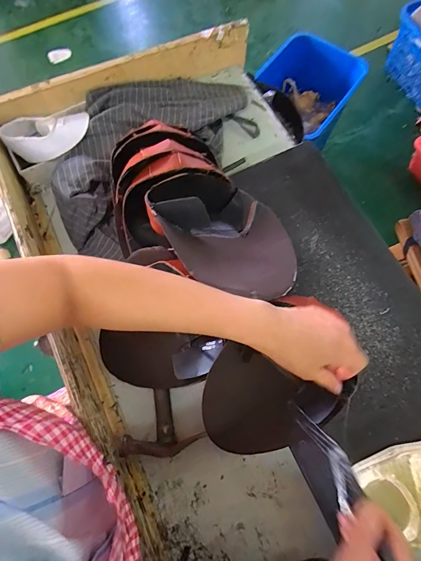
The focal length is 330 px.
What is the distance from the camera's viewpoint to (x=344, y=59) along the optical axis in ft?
4.00

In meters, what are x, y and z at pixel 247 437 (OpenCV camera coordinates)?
(0.052, 0.219, 0.458)

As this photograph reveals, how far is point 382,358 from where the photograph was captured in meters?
0.49

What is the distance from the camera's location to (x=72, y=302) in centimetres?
27.9

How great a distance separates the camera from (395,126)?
1619 mm

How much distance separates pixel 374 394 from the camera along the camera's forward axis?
1.567ft

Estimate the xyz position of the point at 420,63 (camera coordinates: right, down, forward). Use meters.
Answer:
(1.011, -1.044, 1.586)

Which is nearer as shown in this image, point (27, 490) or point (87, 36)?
point (27, 490)

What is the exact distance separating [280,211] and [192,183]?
7.06 inches

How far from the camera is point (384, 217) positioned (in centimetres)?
146.2

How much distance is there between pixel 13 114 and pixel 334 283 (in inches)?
25.17

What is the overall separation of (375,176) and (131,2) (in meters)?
1.79

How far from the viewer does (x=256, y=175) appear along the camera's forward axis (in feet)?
1.94

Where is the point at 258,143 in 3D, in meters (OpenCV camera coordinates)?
(0.095, -0.273, 0.657)

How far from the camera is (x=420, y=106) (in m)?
1.63

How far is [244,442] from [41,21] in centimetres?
250.6

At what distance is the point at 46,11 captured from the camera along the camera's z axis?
1952 mm

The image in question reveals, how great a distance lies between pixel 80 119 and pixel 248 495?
0.67 metres

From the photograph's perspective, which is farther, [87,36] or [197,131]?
[87,36]

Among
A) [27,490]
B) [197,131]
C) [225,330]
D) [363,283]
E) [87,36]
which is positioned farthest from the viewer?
[87,36]

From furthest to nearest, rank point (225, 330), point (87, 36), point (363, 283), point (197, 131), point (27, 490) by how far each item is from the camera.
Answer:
point (87, 36) > point (197, 131) > point (363, 283) > point (225, 330) > point (27, 490)

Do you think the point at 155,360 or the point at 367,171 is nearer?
the point at 155,360

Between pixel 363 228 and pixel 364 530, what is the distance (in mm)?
428
